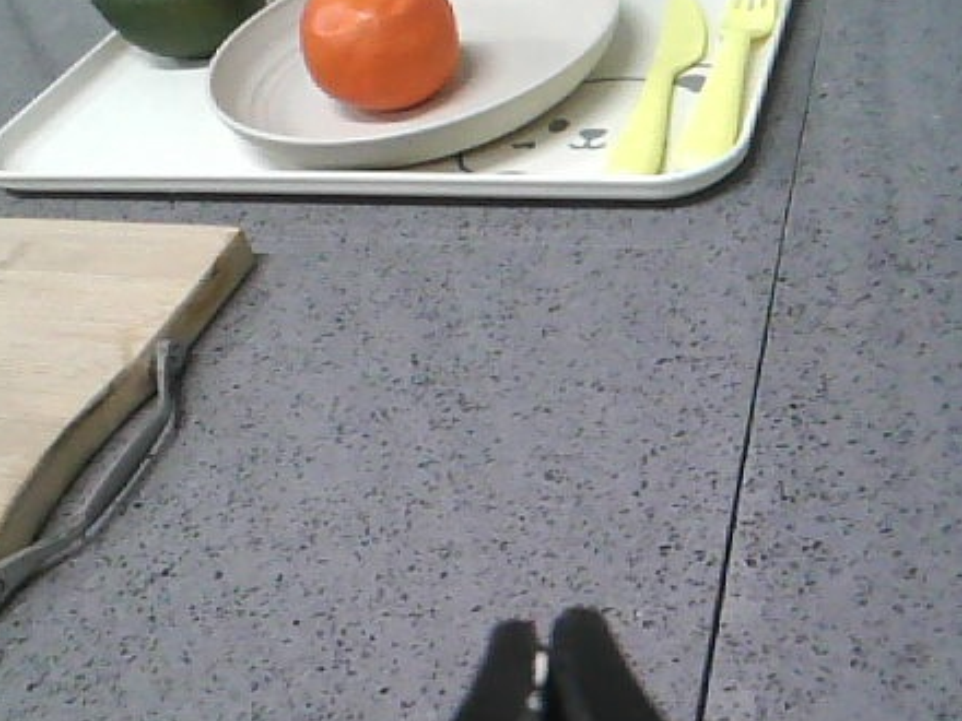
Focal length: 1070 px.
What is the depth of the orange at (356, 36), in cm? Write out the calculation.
Actual size ≈ 6.8 cm
Opposite edges: (300, 41), (455, 30)
Apparent size = sqrt((455 - 300)^2 + (41 - 30)^2) = 155 px
Depth = focal length * actual size / apparent size = 1070 * 6.8 / 155 = 46.9 cm
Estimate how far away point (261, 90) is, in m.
0.538
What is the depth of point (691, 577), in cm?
29.2
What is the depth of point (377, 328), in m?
0.397
